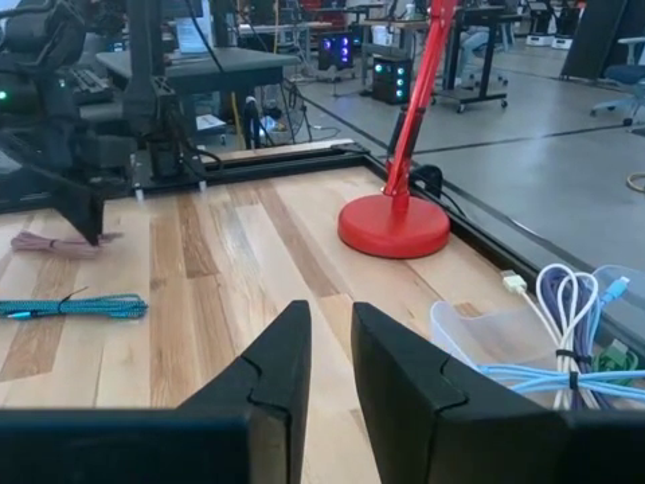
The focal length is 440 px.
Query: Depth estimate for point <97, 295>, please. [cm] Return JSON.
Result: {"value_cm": 47.2}
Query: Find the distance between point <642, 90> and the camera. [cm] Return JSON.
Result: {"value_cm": 392.3}
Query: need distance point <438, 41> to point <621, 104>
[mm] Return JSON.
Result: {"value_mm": 4585}
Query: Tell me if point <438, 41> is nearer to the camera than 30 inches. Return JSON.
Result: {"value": true}
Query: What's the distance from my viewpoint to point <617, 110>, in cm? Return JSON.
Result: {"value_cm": 438.2}
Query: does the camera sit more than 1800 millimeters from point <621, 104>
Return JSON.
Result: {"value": true}
